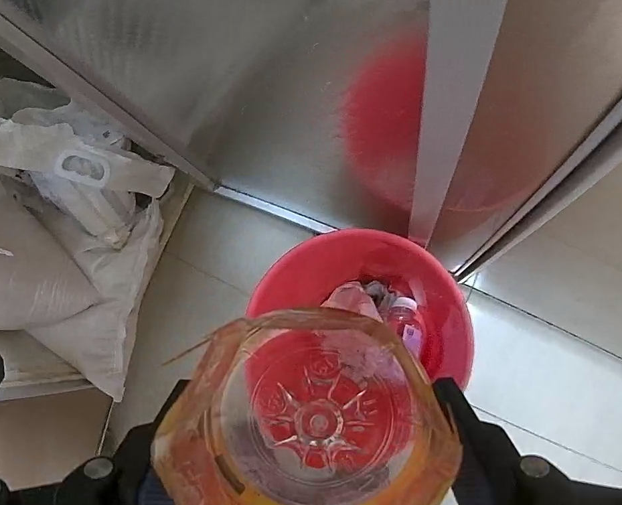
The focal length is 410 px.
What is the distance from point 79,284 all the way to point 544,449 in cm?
71.5

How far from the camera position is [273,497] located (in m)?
0.071

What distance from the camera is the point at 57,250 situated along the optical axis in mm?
456

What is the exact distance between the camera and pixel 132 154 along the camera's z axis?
44.7 centimetres

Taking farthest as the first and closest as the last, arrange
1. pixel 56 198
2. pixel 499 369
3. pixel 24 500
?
pixel 499 369, pixel 56 198, pixel 24 500

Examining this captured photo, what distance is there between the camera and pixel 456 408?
0.093 meters

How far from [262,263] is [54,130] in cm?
35.0

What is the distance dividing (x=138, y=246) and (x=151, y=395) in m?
0.259

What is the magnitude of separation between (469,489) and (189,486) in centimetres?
6.0

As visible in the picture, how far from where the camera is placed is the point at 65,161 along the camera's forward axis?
1.281 ft

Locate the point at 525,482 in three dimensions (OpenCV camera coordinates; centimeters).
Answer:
(4.3, 4.5, 6.4)

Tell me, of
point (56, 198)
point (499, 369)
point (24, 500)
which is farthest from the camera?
point (499, 369)

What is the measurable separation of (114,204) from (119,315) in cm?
15.9

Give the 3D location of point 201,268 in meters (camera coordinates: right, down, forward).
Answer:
(-0.171, 0.024, 0.621)

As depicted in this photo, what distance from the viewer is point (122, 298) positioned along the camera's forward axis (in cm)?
52.5

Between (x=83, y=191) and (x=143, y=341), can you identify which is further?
(x=143, y=341)

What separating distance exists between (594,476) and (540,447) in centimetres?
13.0

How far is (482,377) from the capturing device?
52.7 centimetres

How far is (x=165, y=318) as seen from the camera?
0.621 metres

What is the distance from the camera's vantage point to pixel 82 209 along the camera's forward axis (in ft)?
1.451

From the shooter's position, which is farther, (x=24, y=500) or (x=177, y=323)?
(x=177, y=323)

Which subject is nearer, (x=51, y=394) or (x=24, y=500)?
(x=24, y=500)

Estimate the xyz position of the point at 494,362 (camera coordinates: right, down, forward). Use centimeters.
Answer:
(26.3, 15.5, 52.7)
